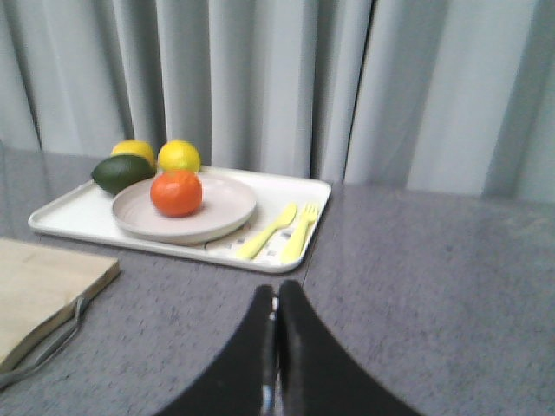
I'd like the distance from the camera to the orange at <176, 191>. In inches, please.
22.6 inches

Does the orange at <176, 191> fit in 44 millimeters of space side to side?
no

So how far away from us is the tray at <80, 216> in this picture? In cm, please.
60.6 centimeters

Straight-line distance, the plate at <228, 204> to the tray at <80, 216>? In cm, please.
20.9 centimeters

